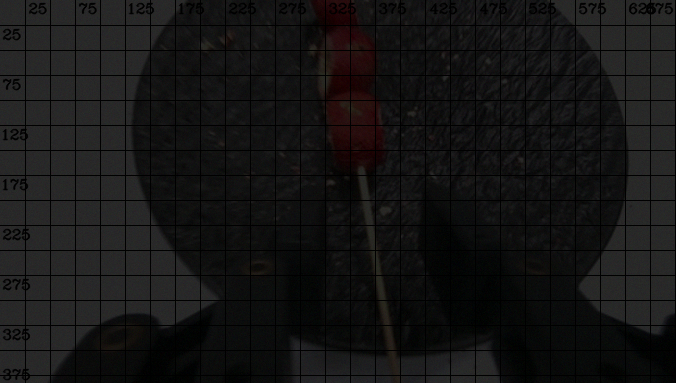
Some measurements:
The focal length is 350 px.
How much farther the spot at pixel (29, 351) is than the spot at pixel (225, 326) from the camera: 2.8 in.
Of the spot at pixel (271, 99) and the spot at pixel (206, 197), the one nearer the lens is the spot at pixel (206, 197).
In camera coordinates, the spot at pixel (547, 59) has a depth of 6.6 in.
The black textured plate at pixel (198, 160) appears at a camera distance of 5.4 in.
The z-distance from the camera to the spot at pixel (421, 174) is 5.9 in.
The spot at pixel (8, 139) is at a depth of 6.2 in.
